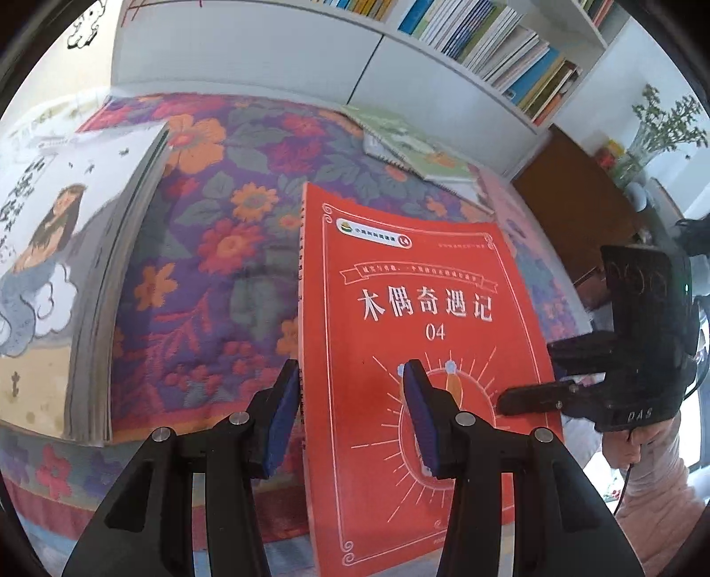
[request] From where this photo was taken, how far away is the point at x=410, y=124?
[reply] The point at x=410, y=124 sits about 49.1 cm away.
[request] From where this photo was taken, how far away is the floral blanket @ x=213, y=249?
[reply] The floral blanket @ x=213, y=249 sits about 16.2 cm away.
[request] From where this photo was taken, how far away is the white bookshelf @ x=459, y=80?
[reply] The white bookshelf @ x=459, y=80 sits about 40.0 cm away.
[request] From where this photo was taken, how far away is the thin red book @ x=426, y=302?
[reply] The thin red book @ x=426, y=302 sits about 17.8 cm away.
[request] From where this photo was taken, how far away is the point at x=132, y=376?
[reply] The point at x=132, y=376 sits about 10.4 cm away.
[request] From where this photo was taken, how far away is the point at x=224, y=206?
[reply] The point at x=224, y=206 sits about 18.4 cm away.
